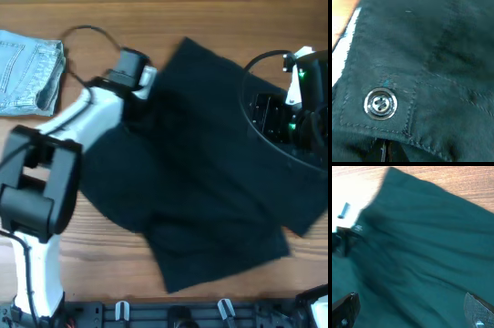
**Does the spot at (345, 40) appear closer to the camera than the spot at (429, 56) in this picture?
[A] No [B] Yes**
[B] Yes

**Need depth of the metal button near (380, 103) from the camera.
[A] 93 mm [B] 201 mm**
[A] 93 mm

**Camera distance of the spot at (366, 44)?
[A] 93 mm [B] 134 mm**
[A] 93 mm

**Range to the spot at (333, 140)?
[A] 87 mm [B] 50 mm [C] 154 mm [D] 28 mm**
[A] 87 mm

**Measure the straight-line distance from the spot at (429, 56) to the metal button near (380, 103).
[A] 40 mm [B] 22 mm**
[A] 40 mm

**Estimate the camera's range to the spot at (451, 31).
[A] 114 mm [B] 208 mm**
[A] 114 mm

